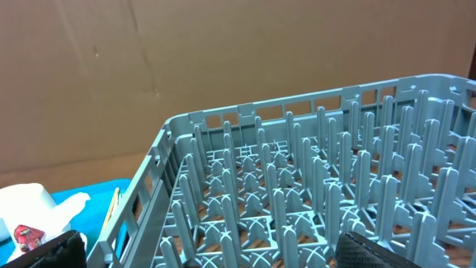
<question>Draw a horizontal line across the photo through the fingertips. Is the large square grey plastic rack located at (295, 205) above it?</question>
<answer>yep</answer>
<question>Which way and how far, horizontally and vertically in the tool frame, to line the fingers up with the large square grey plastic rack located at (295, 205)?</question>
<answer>10.9 cm right, 14.1 cm down</answer>
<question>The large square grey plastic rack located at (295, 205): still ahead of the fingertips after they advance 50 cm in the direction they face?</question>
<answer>nope</answer>
